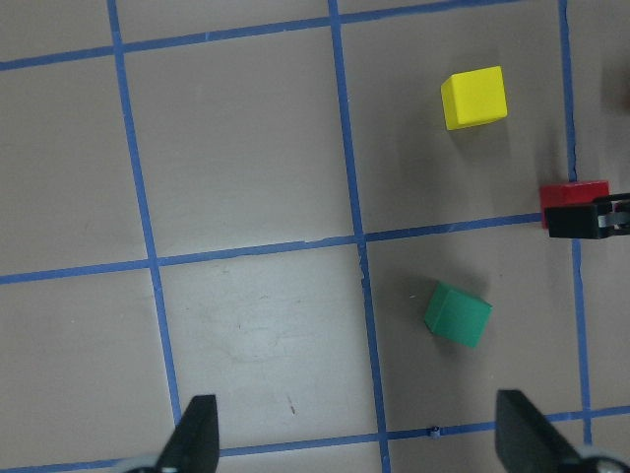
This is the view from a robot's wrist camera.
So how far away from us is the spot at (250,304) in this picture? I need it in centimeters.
53.1 centimeters
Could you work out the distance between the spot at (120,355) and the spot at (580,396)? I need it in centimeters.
54.4 centimeters
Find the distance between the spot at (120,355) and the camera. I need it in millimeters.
541 millimeters
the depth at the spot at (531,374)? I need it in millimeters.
533 millimeters
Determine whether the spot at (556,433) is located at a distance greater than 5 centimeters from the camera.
Yes
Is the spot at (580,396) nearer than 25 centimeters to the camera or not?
No
